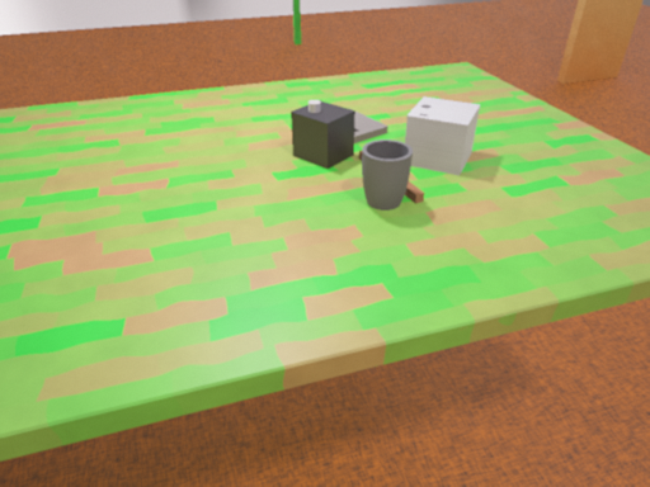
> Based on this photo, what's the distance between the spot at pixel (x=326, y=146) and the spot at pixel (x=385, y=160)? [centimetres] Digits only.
14.1
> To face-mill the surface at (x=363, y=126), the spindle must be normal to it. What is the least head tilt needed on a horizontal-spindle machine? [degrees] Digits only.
89
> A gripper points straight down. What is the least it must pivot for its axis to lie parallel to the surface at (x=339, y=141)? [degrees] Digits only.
0
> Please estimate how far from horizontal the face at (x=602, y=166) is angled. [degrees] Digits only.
0
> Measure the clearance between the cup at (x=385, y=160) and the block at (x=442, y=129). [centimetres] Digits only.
8.0
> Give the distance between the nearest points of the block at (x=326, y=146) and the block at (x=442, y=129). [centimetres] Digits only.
7.6
